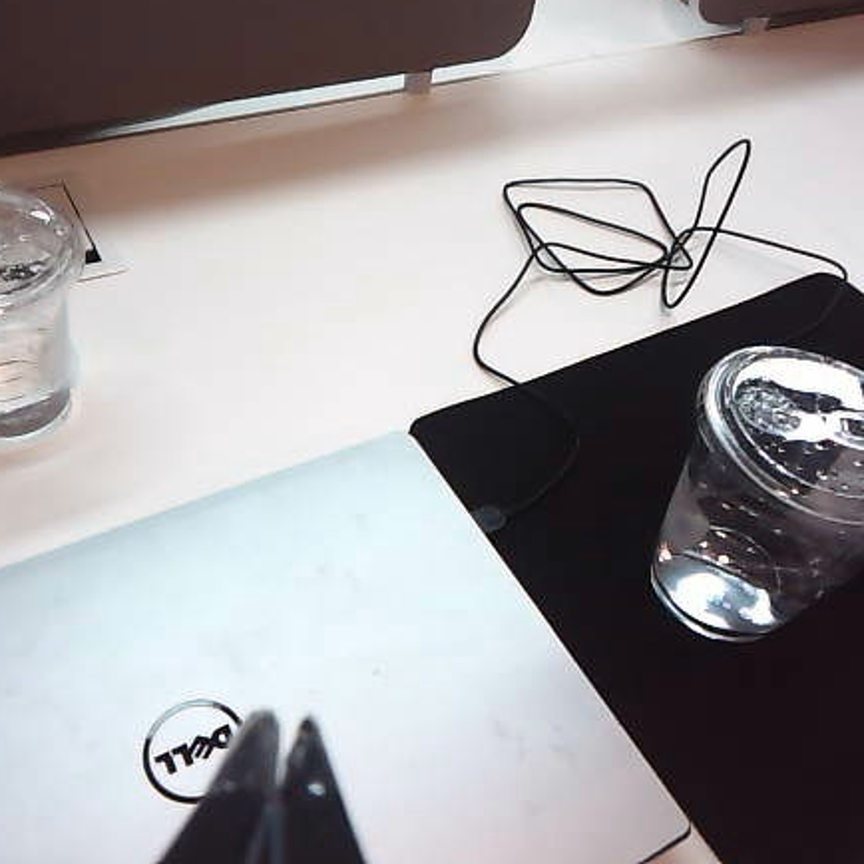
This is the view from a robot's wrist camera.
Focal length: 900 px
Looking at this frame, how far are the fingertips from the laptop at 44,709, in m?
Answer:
0.310 metres
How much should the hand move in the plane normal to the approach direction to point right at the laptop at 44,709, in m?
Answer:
0.125 metres to the left, 0.210 metres down
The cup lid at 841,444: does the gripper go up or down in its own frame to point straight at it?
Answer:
down
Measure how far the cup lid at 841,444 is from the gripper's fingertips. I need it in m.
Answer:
0.332 metres
